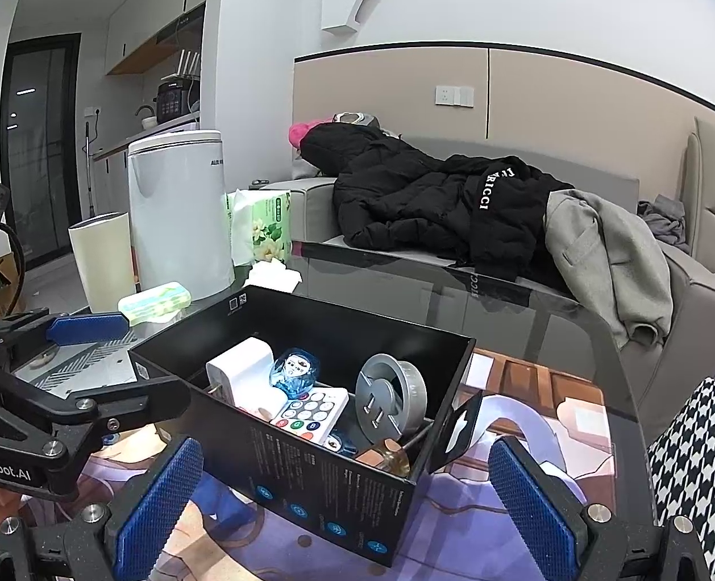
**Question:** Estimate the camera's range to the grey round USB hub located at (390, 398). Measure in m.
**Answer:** 0.201

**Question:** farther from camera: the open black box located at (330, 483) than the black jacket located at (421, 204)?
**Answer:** Nope.

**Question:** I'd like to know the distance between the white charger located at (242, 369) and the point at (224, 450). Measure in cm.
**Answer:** 7.2

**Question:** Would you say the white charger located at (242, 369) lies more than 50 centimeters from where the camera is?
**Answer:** Nope.

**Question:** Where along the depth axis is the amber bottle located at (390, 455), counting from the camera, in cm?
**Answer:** 17.4

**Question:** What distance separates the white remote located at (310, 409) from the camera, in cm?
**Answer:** 21.0

